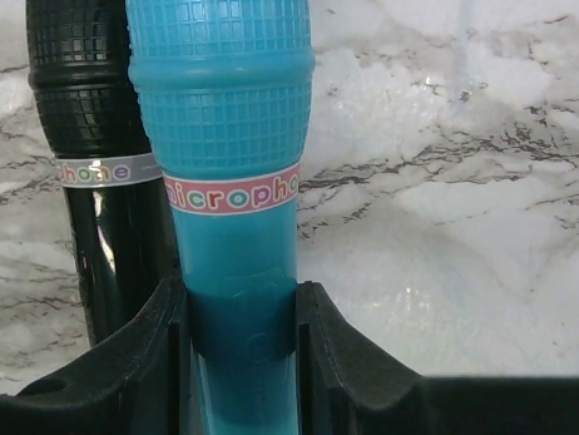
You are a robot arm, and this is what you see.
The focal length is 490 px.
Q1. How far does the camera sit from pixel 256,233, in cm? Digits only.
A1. 11.9

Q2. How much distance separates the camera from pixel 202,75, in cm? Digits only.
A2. 10.1

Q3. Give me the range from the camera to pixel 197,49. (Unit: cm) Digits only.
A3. 10.0

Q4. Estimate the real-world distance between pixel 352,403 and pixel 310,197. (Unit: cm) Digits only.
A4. 13.7

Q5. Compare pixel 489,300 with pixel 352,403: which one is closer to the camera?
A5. pixel 352,403

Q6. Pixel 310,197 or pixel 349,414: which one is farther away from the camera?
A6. pixel 310,197

